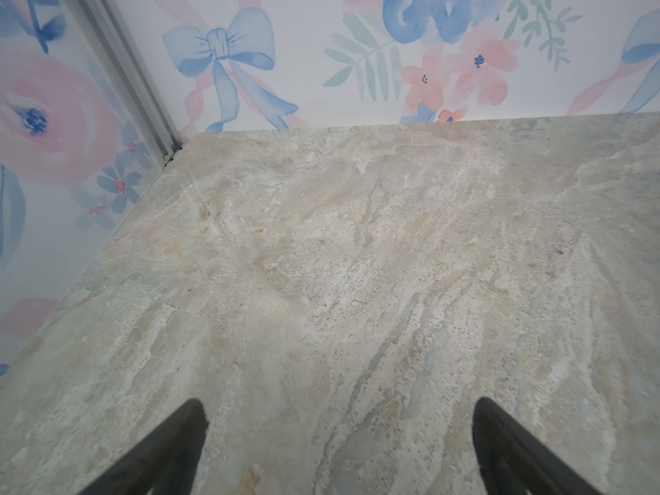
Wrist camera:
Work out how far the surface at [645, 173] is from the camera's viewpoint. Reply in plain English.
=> The depth is 0.258 m.
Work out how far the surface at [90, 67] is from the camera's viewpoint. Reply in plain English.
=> The depth is 0.336 m.
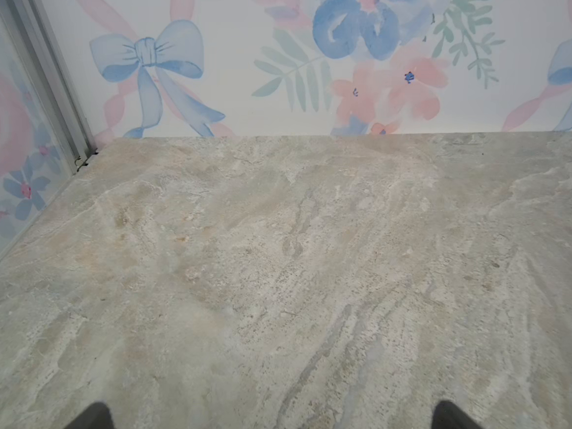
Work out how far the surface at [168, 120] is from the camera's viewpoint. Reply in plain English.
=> The depth is 0.449 m.
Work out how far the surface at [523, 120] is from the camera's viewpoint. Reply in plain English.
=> The depth is 0.446 m.
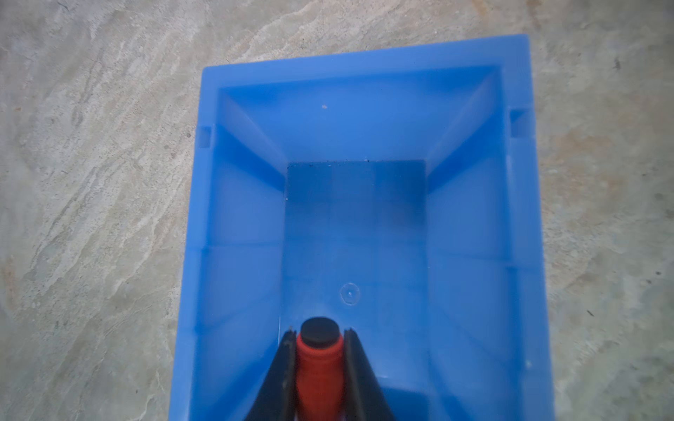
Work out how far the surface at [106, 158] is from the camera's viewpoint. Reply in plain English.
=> The depth is 0.269 m.
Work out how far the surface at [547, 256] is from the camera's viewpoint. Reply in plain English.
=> The depth is 0.183 m.
